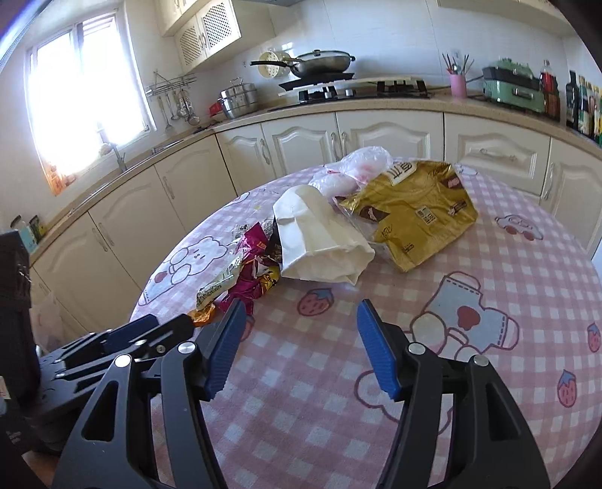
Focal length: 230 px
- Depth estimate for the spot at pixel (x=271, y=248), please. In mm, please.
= 215
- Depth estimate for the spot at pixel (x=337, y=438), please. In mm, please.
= 100
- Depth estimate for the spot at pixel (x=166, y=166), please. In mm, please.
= 1061
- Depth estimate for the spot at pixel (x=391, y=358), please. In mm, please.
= 74
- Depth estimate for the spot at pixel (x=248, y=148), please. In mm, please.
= 1186
